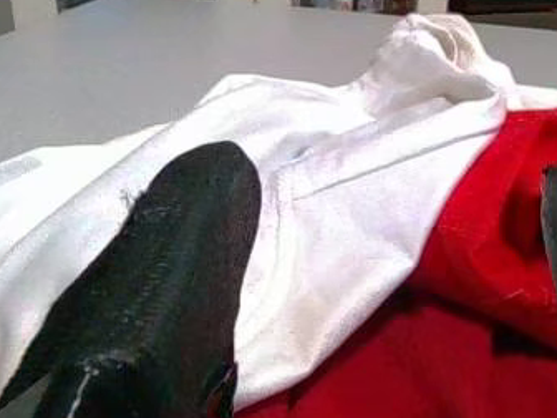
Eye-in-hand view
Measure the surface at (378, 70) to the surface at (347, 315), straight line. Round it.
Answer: 0.26 metres
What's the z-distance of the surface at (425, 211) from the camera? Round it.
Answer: 0.22 metres
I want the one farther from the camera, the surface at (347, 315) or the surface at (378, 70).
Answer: the surface at (378, 70)
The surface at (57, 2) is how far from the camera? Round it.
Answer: 1.05 metres
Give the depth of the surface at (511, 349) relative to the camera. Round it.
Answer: 0.23 metres
